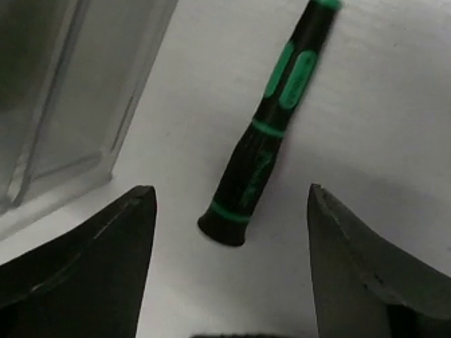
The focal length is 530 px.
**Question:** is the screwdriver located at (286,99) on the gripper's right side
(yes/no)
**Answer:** Yes

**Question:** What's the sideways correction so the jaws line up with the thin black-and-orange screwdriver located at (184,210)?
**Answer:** Not in the image

